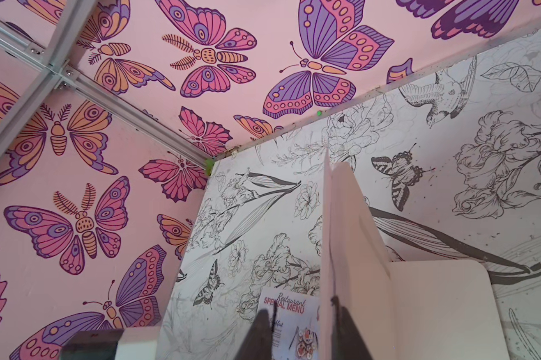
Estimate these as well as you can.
[request] How far back from the lens is the pale Special Menu at (294,347) (millimetres)? No need to be exact. Spell it out.
[reply] three hundred seventy millimetres
[request] How far must I translate sideways so my jaws align with the pale Special Menu at (294,347) (millimetres)? No need to be exact. Spell it out.
[reply] left nine millimetres
